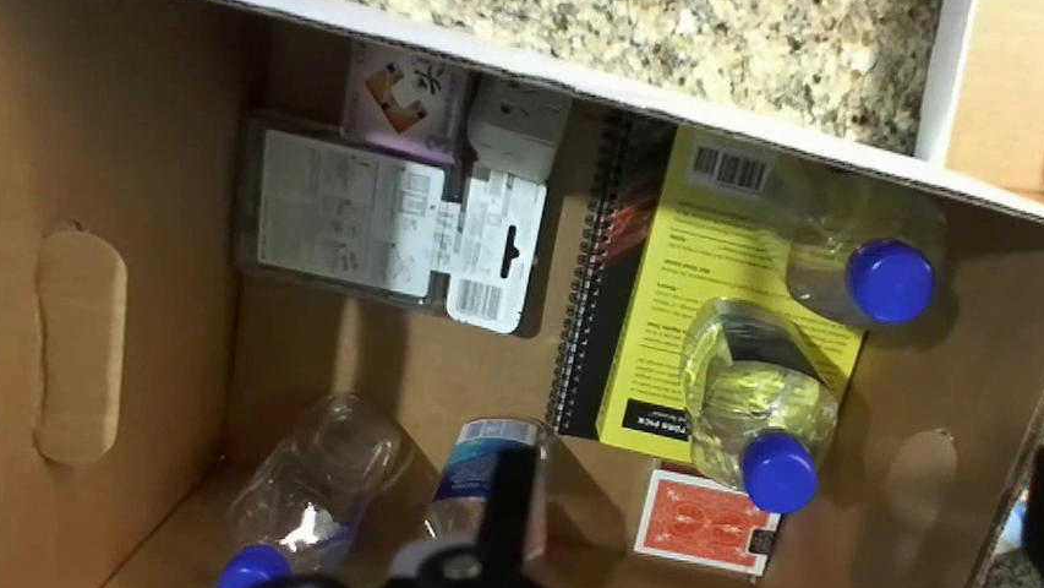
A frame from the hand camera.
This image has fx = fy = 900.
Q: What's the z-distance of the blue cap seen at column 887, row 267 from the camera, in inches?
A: 12.9 in
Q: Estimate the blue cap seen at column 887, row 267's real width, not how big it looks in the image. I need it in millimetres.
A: 32 mm
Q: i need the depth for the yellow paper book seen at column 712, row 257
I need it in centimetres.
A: 51.3 cm
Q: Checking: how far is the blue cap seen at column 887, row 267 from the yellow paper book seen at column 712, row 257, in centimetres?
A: 19.5 cm
